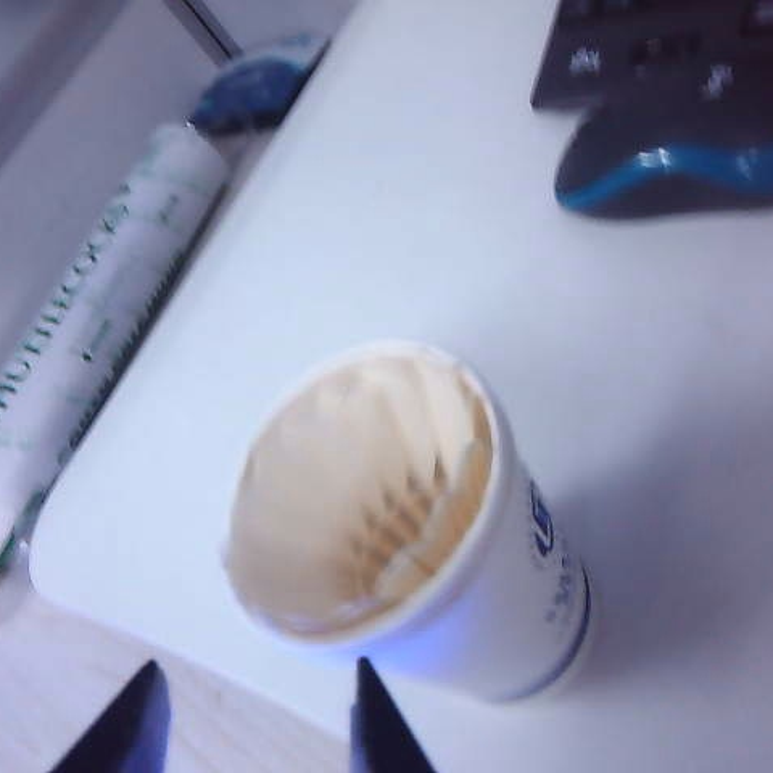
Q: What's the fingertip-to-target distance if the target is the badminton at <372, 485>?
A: About 8.4cm.
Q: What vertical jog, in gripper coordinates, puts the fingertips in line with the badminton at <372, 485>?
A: Down by 3.1cm.
